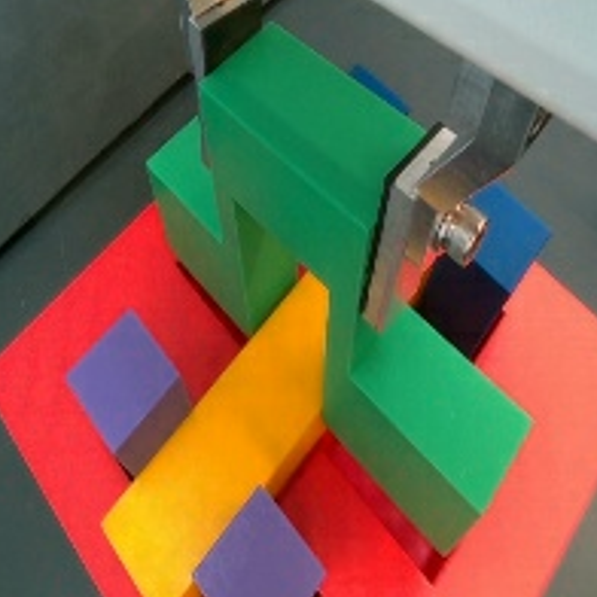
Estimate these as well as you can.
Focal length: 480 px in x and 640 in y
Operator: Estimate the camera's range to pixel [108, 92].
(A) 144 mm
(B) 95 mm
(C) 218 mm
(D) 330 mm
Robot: (D) 330 mm
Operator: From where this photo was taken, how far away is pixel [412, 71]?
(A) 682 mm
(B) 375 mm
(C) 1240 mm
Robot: (B) 375 mm
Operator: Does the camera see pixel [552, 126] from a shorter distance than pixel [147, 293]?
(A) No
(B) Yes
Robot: (A) No
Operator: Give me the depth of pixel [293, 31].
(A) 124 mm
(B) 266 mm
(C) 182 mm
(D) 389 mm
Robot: (D) 389 mm
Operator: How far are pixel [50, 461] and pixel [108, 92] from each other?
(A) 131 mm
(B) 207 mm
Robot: (B) 207 mm
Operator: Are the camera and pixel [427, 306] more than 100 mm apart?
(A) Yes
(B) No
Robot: (A) Yes
